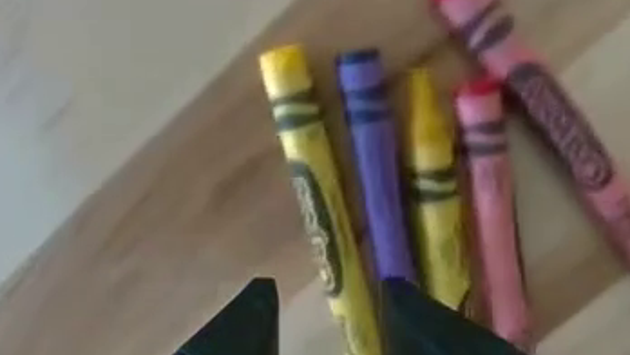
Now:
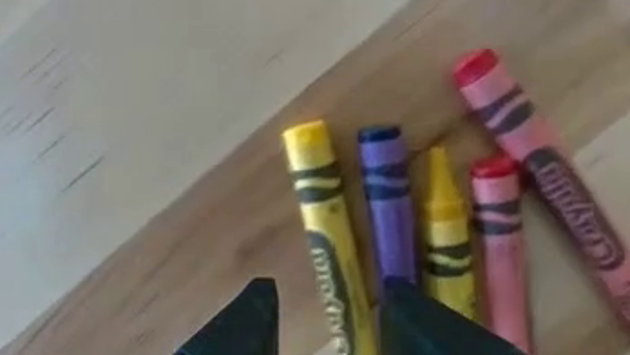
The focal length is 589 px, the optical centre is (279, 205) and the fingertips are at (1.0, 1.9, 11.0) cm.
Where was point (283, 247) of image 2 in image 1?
[265, 179]
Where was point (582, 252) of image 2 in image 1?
[570, 172]
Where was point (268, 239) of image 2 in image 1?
[250, 172]
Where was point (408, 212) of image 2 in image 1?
[390, 136]
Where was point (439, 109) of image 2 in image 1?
[418, 28]
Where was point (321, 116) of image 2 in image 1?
[297, 40]
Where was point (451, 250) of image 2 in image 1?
[436, 174]
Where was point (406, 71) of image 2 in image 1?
out of view
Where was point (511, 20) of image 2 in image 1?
out of view
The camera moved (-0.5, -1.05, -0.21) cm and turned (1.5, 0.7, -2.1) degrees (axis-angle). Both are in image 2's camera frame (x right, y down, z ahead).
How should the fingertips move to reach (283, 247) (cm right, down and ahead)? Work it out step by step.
Match in image 1: (265, 179)
Lens distortion: small
With the camera's turn undone = (265, 179) rotated by (-1.5, -0.7, 2.1) degrees = (258, 194)
Parallax in y = 194 − 247 = -53 px
Pixels from centre = 194 − 205 = -11 px
Depth = (focal length × move down − pixels from centre × move ahead) ÷ parallax = (589 × (-1.05) − (-11) × (-0.21)) ÷ (-53) = (-618.45 − 2.31) ÷ (-53) = -620.76 ÷ (-53) = 11.7 cm
Right of the camera = (x − centre x) × depth ÷ focal length = (283 − 279) × 11.7 ÷ 589 = 0.1 cm
Down from the camera = (y − centre y) × depth ÷ focal length = (247 − 205) × 11.7 ÷ 589 = 0.8 cm
Offset = (right, down, depth) − fingertips = (0.1, 0.8, 11.7) − (1.0, 1.9, 11.0) = (-0.9, -1.1, 0.7) cm
Between the fingers? maybe
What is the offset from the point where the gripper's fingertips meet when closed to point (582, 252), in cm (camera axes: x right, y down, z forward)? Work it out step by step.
Match in image 1: (570, 172)
Lens distortion: small
With the camera's turn undone = (570, 172) rotated by (-1.5, -0.7, 2.1) degrees = (562, 198)
Parallax in y = 198 − 252 = -54 px
Pixels from centre = 198 − 205 = -7 px
Depth = (focal length × move down − pixels from centre × move ahead) ÷ parallax = (589 × (-1.05) − (-7) × (-0.21)) ÷ (-54) = (-618.45 − 1.47) ÷ (-54) = -619.92 ÷ (-54) = 11.5 cm
Right of the camera = (x − centre x) × depth ÷ focal length = (582 − 279) × 11.5 ÷ 589 = 5.9 cm
Down from the camera = (y − centre y) × depth ÷ focal length = (252 − 205) × 11.5 ÷ 589 = 0.9 cm
Offset = (right, down, depth) − fingertips = (5.9, 0.9, 11.5) − (1.0, 1.9, 11.0) = (4.9, -1.0, 0.5) cm
Between the fingers? maybe
